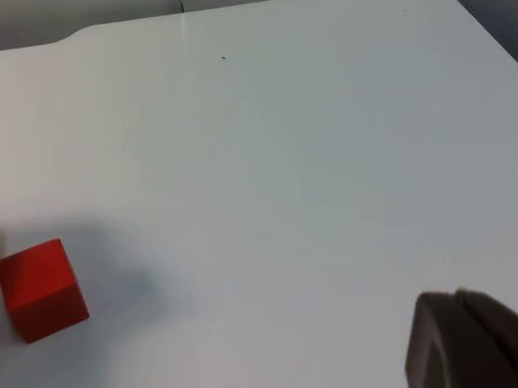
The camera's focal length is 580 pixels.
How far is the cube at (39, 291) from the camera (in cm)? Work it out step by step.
Physical size: about 6.6 cm
Opposite edges: (24, 250), (55, 331)
Apparent size = sqrt((55 - 24)^2 + (331 - 250)^2) = 87 px
Distance from the camera = focal length * physical size / apparent size = 580 * 6.6 / 87 = 44.0 cm
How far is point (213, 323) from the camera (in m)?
0.449
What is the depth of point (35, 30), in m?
0.789
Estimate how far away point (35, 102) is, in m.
0.659
